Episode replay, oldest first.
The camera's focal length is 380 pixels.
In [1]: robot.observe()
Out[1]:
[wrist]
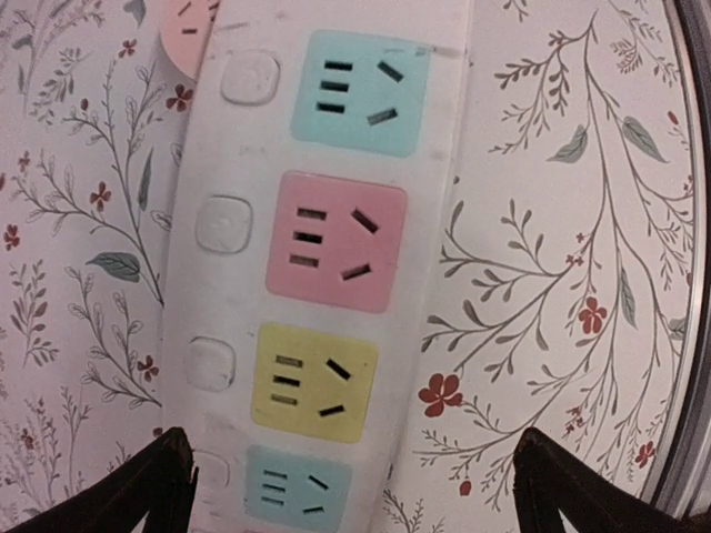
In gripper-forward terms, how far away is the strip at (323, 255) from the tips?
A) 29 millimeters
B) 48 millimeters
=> A
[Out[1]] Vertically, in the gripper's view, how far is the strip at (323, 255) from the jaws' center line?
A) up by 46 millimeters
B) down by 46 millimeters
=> A
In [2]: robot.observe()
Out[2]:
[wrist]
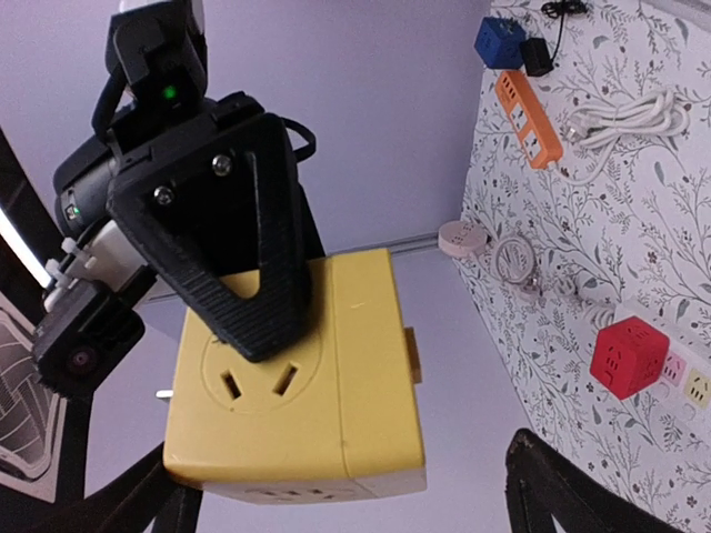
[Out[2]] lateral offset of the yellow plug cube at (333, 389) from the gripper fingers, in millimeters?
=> Left by 4 millimeters.
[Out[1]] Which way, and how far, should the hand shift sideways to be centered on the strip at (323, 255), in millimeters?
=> Left by 8 millimeters.
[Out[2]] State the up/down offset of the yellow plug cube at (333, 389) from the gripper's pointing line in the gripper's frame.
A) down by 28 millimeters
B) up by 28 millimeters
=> B
